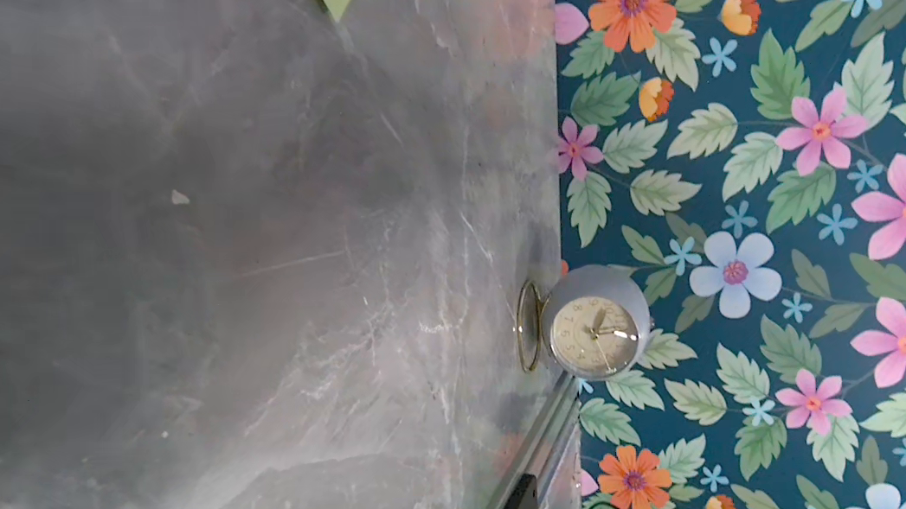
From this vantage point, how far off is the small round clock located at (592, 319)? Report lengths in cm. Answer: Roughly 46.2 centimetres
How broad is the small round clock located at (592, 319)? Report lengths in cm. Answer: Roughly 8.4 centimetres
